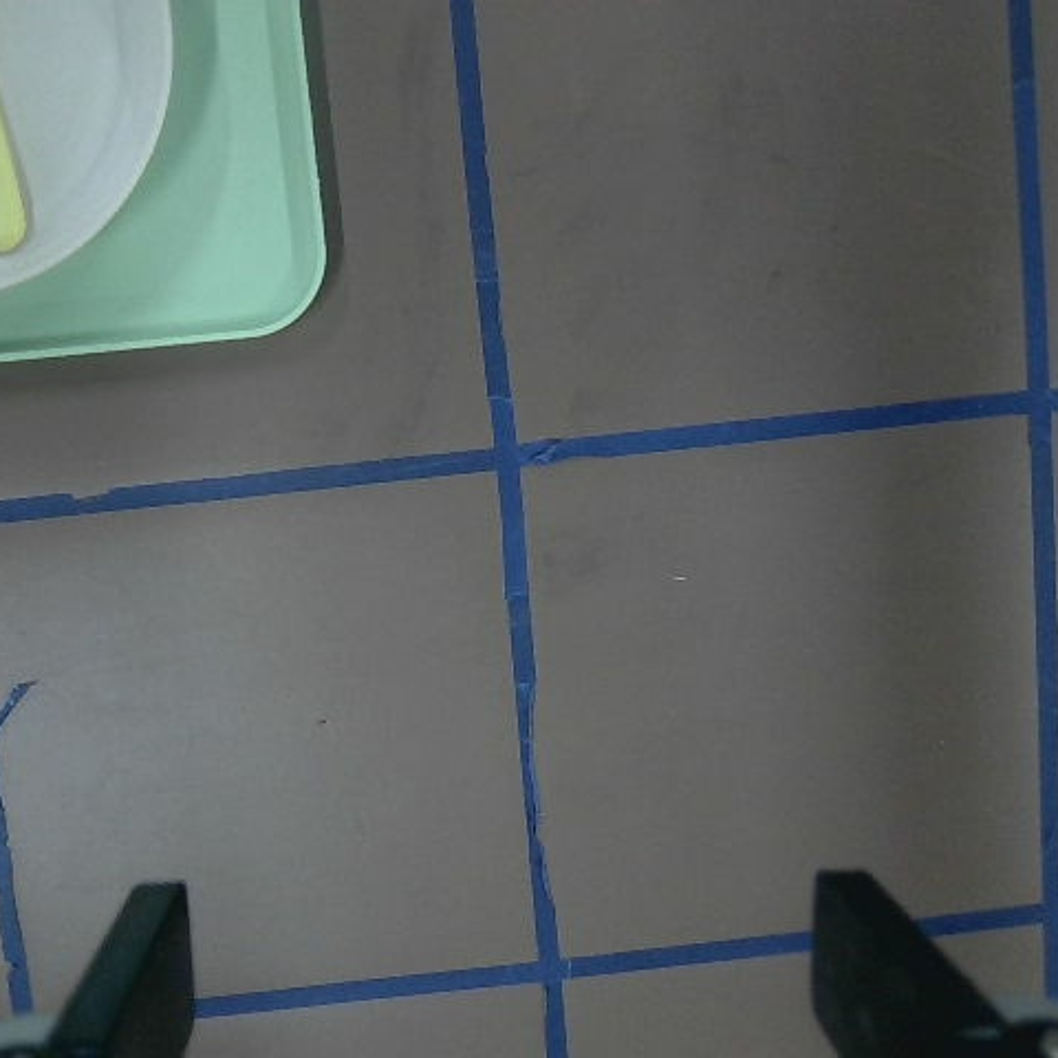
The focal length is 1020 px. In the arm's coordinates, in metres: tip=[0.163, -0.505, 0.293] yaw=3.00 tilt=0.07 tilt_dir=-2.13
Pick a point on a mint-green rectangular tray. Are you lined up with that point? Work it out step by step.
Mint-green rectangular tray: pixel (210, 254)
Spot straight below the gripper: (434, 634)
Gap right in the image ≈ -0.090 m
Gap up in the image ≈ 0.167 m
Image right, in the arm's axes = (cos(yaw), sin(yaw)) = (cos(3.00), sin(3.00)) = (-0.990, 0.141)
Image up, in the arm's axes = (-sin(yaw), cos(yaw)) = (-0.141, -0.990)
Move = gap right · image right + gap up · image up = -0.090 · (-0.990, 0.141) + 0.167 · (-0.141, -0.990) = (0.066, -0.178) m
Goal = tip + move = (0.163, -0.505) + (0.066, -0.178) = (0.229, -0.683) m
Distance to move = √(0.066² + (-0.178)²) = 0.190 m
Lined up (within 0.02 m)? 0.190 ≥ 0.02, so no
